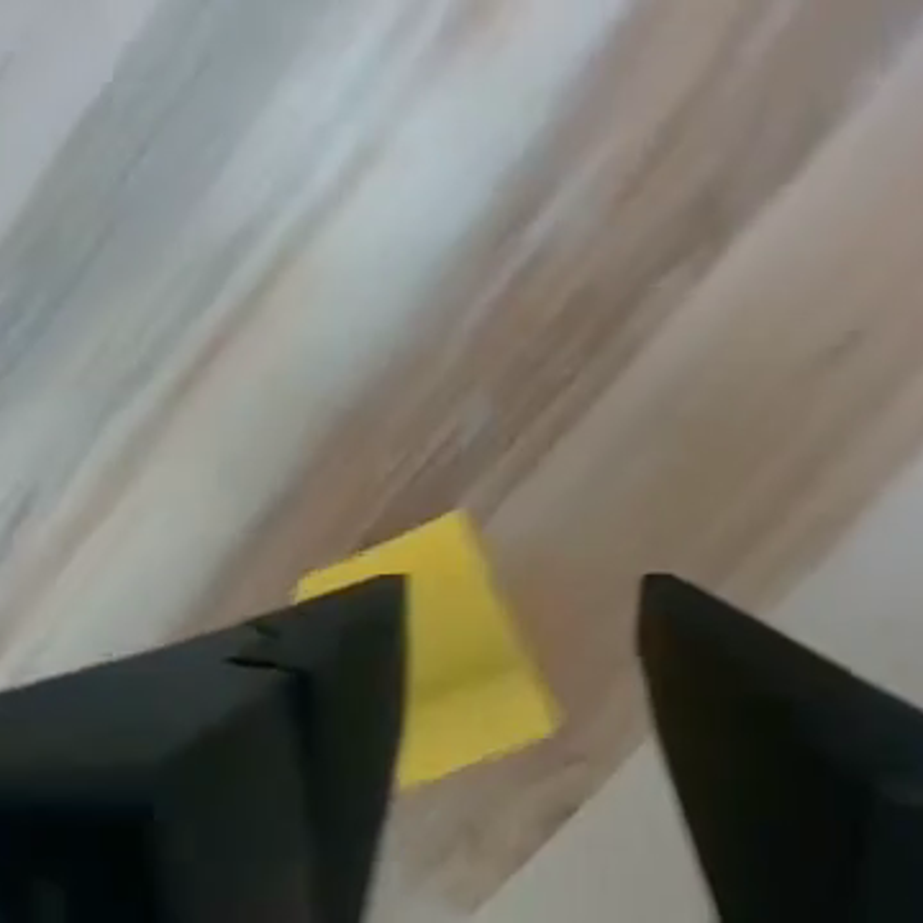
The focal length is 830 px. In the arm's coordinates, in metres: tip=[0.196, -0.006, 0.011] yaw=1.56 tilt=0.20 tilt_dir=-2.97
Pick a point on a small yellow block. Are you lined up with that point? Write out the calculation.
Small yellow block: at (437, 652)
Where the gripper would land: (515, 548)
Offset right in the image: about -0.012 m
Offset up in the image: about -0.007 m
Image right, in the arm's axes = (cos(yaw), sin(yaw)) = (cos(1.56), sin(1.56)) = (0.011, 1.000)
Image up, in the arm's axes = (-sin(yaw), cos(yaw)) = (-1.000, 0.011)
Move = offset right * image right + offset up * image up = -0.012 * (0.011, 1.000) + (-0.007) * (-1.000, 0.011) = (0.007, -0.012) m
New position = tip + move = (0.196, -0.006) + (0.007, -0.012) = (0.203, -0.018) m
Length of the move = sqrt(0.007^2 + (-0.012)^2) = 0.014 m
Lined up (within 0.02 m)? 0.014 < 0.02, so yes
